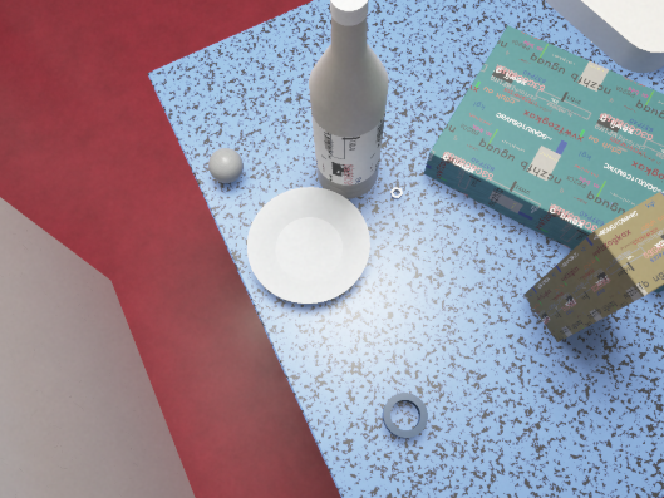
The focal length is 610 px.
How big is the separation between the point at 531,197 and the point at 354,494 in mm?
377

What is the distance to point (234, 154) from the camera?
732mm

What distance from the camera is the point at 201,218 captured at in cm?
139.6

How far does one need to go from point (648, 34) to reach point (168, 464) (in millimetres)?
1037

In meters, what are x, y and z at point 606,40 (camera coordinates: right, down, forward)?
(0.343, -0.260, 0.795)

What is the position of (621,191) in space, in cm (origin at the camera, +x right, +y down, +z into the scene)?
(31.6, -6.2, 68.6)

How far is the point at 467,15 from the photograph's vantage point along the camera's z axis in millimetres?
834

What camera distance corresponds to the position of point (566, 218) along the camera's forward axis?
26.64 inches

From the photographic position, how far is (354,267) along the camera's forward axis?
2.314 feet

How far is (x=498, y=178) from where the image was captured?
27.32 inches

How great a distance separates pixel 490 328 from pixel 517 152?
0.660ft

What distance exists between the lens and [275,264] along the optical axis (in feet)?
2.360

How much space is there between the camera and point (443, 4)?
84.1 cm

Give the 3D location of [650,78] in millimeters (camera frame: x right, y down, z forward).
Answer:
(399, -213, 797)

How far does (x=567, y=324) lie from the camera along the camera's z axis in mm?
642

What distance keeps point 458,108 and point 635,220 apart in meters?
0.272

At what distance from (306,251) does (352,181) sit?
0.099 m
